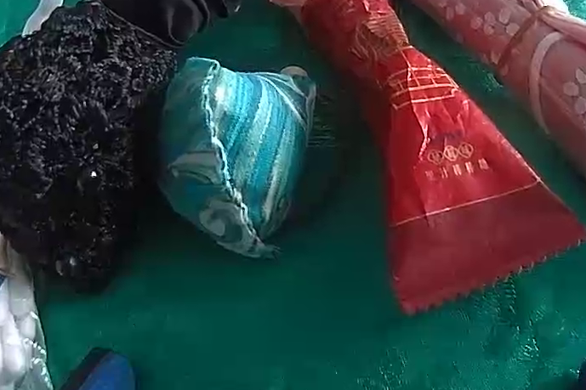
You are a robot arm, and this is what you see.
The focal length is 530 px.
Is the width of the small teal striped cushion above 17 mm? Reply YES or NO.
YES
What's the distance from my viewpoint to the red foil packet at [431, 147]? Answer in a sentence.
The camera's distance to the red foil packet at [431, 147] comes out to 111 mm.
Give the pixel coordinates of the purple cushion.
I can't spot any purple cushion.
